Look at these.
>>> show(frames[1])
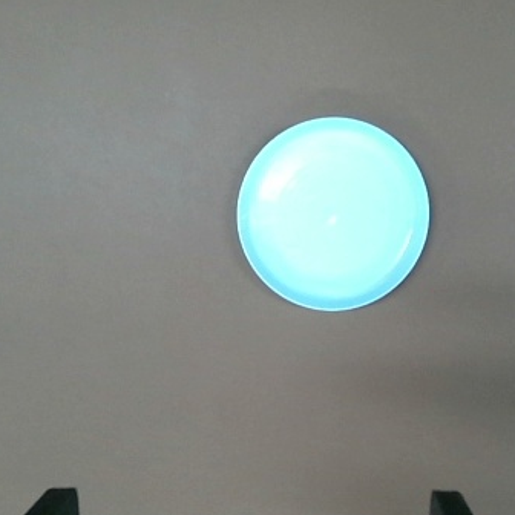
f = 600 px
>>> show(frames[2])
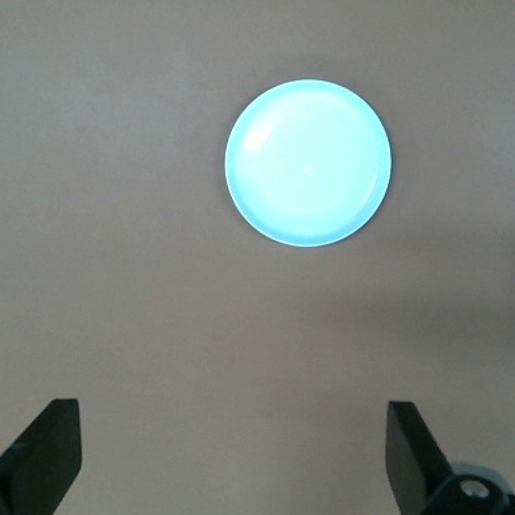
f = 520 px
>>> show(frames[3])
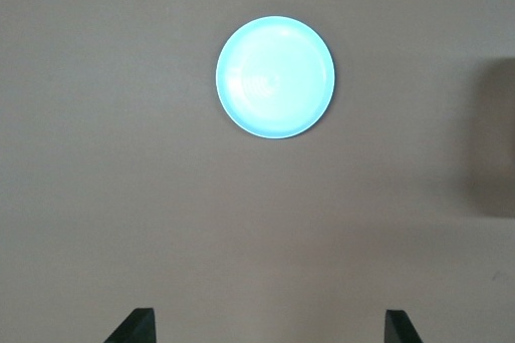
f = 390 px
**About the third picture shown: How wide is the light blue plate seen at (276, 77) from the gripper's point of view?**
18.6cm

